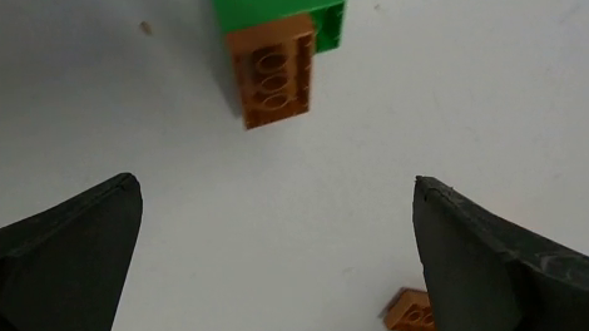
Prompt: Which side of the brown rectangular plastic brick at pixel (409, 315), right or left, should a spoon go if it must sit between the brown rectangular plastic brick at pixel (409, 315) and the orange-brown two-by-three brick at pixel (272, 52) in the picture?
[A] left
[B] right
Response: A

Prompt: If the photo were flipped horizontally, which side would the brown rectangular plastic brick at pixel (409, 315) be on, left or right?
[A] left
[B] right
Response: A

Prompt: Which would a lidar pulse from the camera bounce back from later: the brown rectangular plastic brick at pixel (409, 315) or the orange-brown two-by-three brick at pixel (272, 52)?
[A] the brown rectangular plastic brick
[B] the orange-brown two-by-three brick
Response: A

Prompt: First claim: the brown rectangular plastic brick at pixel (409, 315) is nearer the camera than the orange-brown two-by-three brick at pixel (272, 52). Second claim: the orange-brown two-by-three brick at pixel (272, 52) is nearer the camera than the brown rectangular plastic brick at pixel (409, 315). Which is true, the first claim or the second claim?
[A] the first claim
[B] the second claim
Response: B

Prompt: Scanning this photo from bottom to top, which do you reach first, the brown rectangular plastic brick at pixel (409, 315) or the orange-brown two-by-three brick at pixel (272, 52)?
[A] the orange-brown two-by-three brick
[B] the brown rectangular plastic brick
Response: B

